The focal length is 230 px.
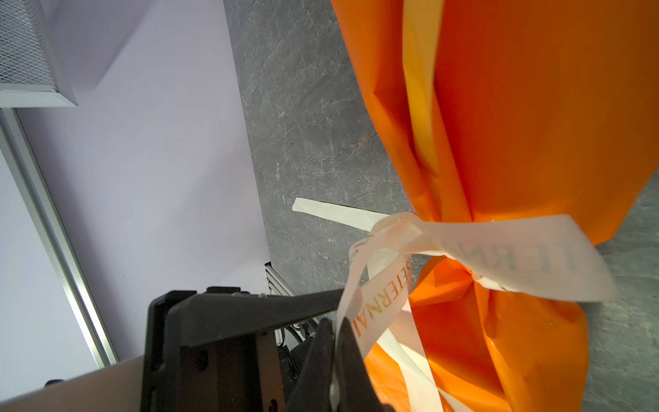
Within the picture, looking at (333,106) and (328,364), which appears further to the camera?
(333,106)

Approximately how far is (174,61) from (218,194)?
29.4 cm

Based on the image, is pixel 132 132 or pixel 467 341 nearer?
pixel 467 341

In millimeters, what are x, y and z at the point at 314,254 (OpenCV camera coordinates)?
(-34, 98, 430)

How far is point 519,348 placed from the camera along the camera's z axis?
0.115 meters

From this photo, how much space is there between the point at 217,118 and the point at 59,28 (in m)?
0.277

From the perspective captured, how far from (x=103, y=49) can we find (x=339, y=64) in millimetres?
506

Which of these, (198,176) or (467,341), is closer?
(467,341)

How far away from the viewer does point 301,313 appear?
0.103 m

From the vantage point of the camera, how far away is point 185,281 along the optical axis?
0.600 metres

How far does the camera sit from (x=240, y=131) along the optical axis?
60.7 cm

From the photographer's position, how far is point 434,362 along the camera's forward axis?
0.152 metres

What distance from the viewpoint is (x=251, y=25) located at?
424mm

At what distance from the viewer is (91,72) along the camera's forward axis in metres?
0.444

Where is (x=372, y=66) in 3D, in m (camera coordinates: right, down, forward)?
(0.023, -0.072, 0.134)

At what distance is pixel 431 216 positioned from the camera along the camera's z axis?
0.483 ft

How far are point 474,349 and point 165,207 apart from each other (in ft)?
2.082

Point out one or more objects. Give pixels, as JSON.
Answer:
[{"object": "cream lettered ribbon", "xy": [499, 250]}]
